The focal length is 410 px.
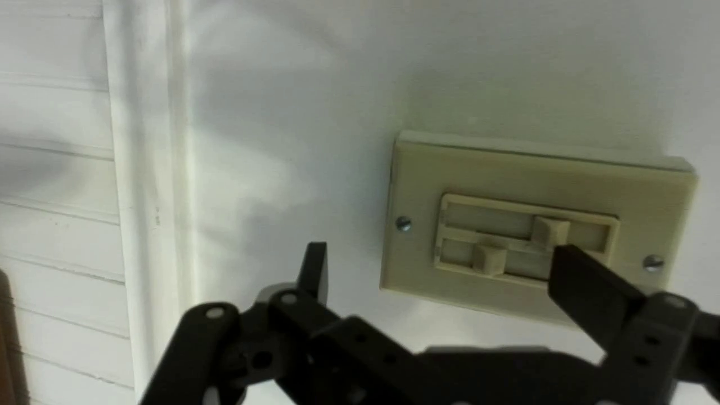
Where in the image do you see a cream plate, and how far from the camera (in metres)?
(540, 168), 0.161 metres

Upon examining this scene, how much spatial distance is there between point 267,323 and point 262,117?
154 mm

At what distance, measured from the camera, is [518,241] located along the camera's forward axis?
16.7cm

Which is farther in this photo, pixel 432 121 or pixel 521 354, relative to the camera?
pixel 432 121

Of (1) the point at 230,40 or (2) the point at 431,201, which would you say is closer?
(2) the point at 431,201

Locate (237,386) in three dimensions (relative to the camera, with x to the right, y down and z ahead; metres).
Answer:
(-0.034, 0.049, 0.112)

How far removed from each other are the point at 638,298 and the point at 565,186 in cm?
5.6

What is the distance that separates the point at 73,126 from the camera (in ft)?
0.892

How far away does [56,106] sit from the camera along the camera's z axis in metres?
0.271

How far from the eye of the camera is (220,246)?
0.270 metres

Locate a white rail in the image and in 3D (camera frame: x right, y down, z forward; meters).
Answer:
(149,213), at (-0.139, 0.006, 0.269)

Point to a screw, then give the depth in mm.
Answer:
[403,223], 183 mm

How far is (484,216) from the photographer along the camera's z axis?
17.1 centimetres

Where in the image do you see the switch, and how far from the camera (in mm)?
[525, 241], 167 mm

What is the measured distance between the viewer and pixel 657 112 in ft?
0.604

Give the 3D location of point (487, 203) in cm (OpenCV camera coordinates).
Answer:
(5.1, -0.1, 16.7)

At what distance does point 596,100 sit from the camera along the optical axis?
19.0 cm

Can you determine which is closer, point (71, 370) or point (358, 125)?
point (358, 125)

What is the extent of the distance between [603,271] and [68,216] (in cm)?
33.0

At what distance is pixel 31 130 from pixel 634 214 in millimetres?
355

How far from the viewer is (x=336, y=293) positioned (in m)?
0.256
